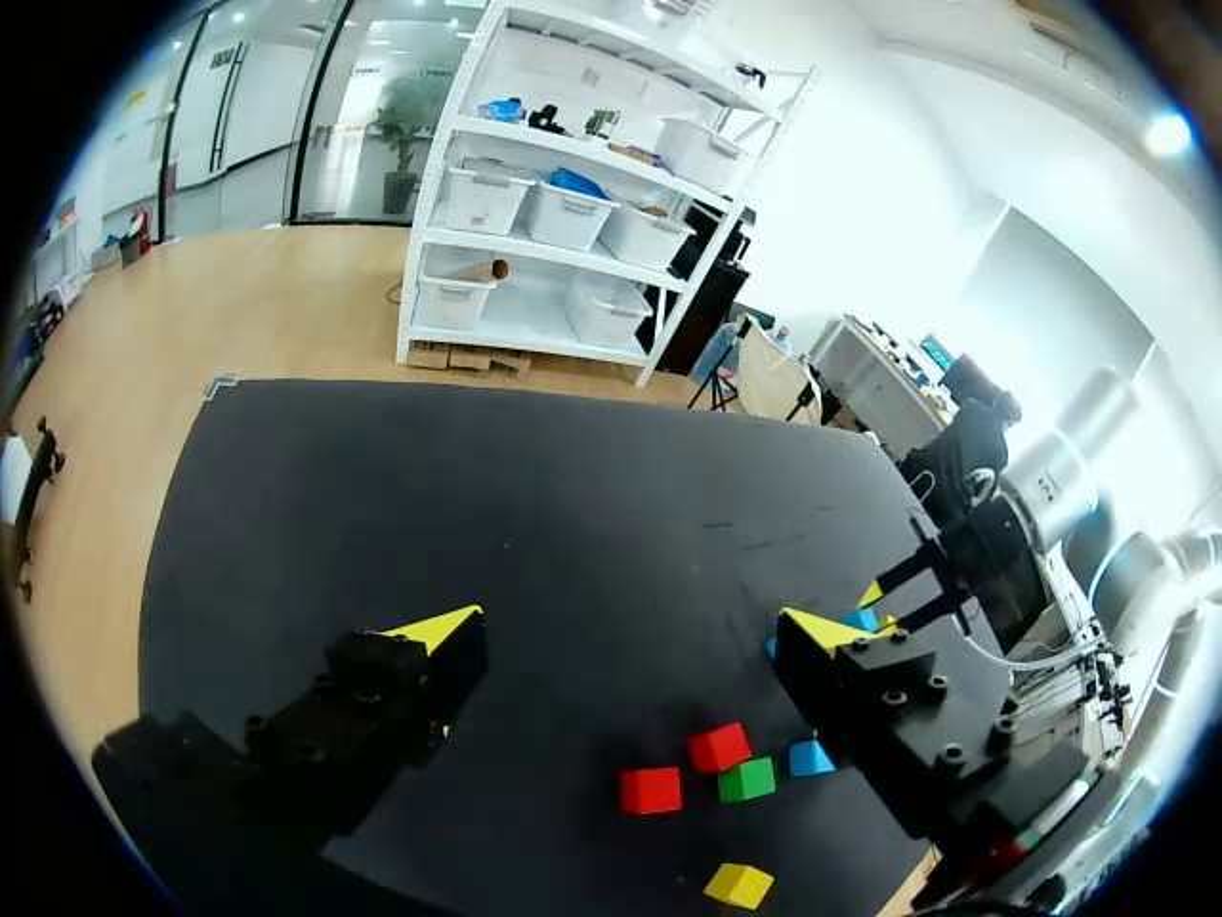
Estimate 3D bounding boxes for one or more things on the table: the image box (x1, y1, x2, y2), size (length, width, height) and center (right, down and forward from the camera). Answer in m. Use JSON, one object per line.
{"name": "red block", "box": [687, 722, 752, 774], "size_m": [0.033, 0.032, 0.030], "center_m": [0.073, 0.209, 0.226]}

